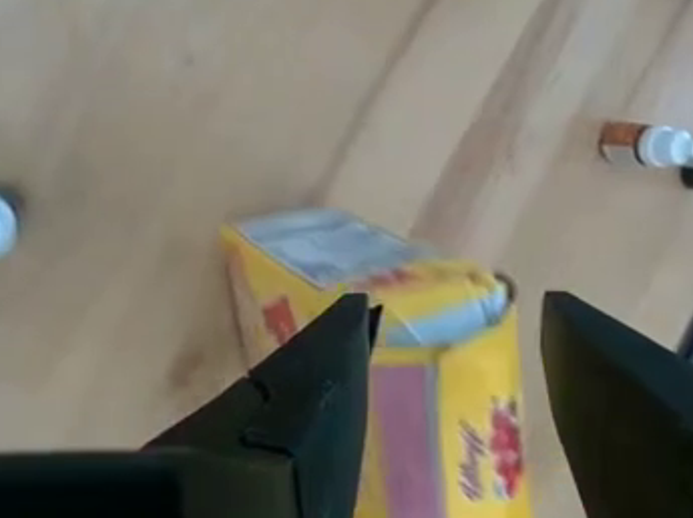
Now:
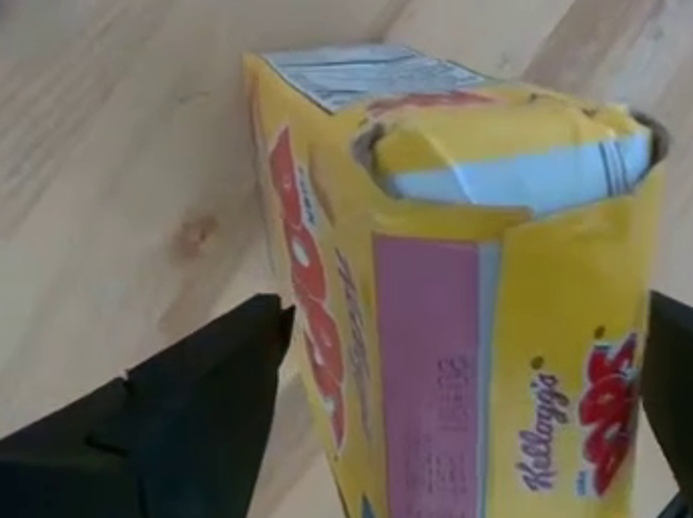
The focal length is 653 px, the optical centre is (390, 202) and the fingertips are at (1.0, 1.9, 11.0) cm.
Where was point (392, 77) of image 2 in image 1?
[343, 246]
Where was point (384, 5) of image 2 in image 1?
[318, 177]
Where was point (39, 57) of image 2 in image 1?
[60, 247]
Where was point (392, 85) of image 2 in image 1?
[348, 256]
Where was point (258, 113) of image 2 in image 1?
[240, 272]
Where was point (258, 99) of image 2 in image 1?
[240, 263]
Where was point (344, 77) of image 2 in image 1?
[311, 248]
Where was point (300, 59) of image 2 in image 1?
[268, 229]
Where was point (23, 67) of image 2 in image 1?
[49, 258]
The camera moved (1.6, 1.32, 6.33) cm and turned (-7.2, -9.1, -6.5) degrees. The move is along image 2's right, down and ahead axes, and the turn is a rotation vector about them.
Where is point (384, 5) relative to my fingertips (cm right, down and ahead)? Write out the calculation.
In image 1: (318, 177)
Lens distortion: small
With the camera's turn undone = (318, 177) rotated by (7.2, 9.1, 6.5) degrees = (430, 92)
Parallax in y = 92 − 5 = 87 px
Pixels from centre = 92 − 202 = -110 px
Depth = (focal length × move down − pixels from centre × move ahead) ÷ parallax = (653 × 1.32 − (-110) × 6.33) ÷ 87 = (861.96 − (-696.3)) ÷ 87 = 1558.26 ÷ 87 = 17.9 cm
Right of the camera = (x − centre x) × depth ÷ focal length = (384 − 390) × 17.9 ÷ 653 = -0.2 cm
Down from the camera = (y − centre y) × depth ÷ focal length = (5 − 202) × 17.9 ÷ 653 = -5.4 cm
Offset = (right, down, depth) − fingertips = (-0.2, -5.4, 17.9) − (1.0, 1.9, 11.0) = (-1.2, -7.3, 6.9) cm
Is that point where the fingertips would close? no
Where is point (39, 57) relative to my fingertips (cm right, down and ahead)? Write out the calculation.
In image 1: (60, 247)
Lens distortion: small
With the camera's turn undone = (60, 247) rotated by (7.2, 9.1, 6.5) degrees = (182, 135)
Parallax in x = 182 − 39 = 143 px
Pixels from centre = 182 − 390 = -208 px
Depth = (focal length × move right − pixels from centre × move ahead) ÷ parallax = (653 × 1.6 − (-208) × 6.33) ÷ 143 = (1044.8 − (-1316.64)) ÷ 143 = 2361.44 ÷ 143 = 16.5 cm
Right of the camera = (x − centre x) × depth ÷ focal length = (39 − 390) × 16.5 ÷ 653 = -8.9 cm
Down from the camera = (y − centre y) × depth ÷ focal length = (57 − 202) × 16.5 ÷ 653 = -3.7 cm
Offset = (right, down, depth) − fingertips = (-8.9, -3.7, 16.5) − (1.0, 1.9, 11.0) = (-9.9, -5.6, 5.5) cm
Is that point where the fingertips would close? no
